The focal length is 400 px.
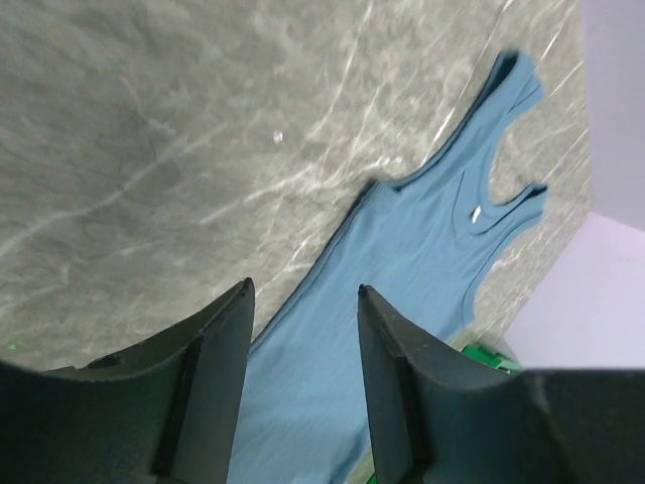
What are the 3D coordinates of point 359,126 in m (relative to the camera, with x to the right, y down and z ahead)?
(0.026, -0.080, 0.266)

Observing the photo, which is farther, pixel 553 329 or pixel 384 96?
pixel 553 329

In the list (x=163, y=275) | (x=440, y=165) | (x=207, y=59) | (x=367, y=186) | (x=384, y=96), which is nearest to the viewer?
(x=207, y=59)

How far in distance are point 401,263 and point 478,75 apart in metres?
0.18

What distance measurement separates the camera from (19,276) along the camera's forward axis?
176 mm

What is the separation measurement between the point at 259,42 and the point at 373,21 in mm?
79

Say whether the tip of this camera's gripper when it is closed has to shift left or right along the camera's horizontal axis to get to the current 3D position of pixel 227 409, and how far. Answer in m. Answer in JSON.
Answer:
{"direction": "left", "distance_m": 0.020}

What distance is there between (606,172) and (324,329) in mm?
586

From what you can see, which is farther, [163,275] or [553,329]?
[553,329]

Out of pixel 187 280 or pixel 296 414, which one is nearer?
pixel 187 280

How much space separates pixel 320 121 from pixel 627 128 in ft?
1.60

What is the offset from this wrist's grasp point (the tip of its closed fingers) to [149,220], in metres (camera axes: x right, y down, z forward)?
(-0.083, -0.030, 0.054)

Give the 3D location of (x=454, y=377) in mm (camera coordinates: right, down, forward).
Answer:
(22, 22, 66)

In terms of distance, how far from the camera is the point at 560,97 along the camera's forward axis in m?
0.45

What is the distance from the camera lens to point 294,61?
21.2 cm

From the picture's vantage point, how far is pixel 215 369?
0.10m

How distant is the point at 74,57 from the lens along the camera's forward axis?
15.1 cm

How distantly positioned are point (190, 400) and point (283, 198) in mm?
185

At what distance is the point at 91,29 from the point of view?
0.493 ft

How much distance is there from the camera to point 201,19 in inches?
6.79

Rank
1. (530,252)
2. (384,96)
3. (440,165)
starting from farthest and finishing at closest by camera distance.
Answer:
(530,252)
(440,165)
(384,96)

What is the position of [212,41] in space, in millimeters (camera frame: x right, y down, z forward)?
(-50, -93, 180)

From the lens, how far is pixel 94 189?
0.18 m

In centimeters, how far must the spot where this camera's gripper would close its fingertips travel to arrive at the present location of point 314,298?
18.1

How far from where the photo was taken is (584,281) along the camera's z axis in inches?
31.82

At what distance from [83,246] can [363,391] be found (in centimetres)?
39.5

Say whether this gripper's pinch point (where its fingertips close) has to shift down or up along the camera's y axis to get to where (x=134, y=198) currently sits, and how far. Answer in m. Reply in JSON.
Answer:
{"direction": "up", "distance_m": 0.040}
